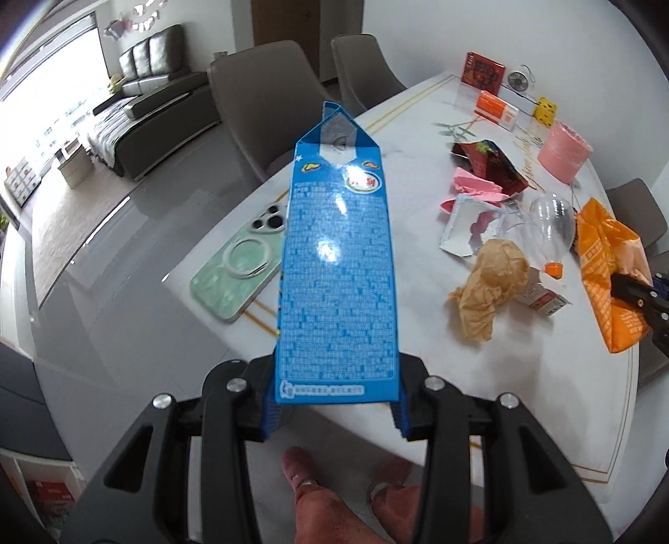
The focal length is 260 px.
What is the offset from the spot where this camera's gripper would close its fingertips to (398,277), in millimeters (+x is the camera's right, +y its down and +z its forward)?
(71, -29, 153)

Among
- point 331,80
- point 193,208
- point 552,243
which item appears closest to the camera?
point 552,243

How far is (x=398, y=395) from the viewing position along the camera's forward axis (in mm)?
73

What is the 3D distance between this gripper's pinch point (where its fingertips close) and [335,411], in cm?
12.0

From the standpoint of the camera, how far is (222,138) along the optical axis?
178.4 centimetres

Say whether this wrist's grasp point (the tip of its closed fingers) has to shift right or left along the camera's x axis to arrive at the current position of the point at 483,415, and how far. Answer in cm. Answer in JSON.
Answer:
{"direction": "right", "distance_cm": 4.7}

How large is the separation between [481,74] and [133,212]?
2188 mm

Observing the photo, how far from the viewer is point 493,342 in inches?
9.54

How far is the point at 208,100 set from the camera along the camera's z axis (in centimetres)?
165.5

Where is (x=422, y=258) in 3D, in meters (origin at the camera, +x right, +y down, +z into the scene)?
(0.105, -0.017, 0.298)

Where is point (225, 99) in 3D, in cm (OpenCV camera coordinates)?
(-31.3, -49.1, 56.0)

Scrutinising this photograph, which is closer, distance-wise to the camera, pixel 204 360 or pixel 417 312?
pixel 417 312

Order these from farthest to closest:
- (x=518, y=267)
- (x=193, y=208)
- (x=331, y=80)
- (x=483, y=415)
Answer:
(x=331, y=80), (x=193, y=208), (x=518, y=267), (x=483, y=415)

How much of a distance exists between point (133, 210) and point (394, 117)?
5.892ft

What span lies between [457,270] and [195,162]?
1981mm

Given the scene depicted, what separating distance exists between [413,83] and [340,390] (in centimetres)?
143.4

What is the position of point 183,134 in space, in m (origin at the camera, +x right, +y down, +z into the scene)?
(-1.284, -1.158, 1.658)

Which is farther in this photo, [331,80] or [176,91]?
[331,80]

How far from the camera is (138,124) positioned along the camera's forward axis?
1.249 metres

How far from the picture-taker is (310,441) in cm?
78.8

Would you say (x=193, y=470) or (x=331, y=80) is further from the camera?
(x=331, y=80)

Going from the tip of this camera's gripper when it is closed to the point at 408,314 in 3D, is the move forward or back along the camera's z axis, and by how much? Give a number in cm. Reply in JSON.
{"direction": "forward", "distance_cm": 13.0}

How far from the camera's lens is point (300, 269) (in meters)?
0.085

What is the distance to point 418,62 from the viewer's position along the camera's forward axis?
0.900m

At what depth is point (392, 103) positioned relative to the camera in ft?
1.774

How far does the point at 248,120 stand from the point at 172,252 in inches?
34.88

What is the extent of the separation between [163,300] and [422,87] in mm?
1396
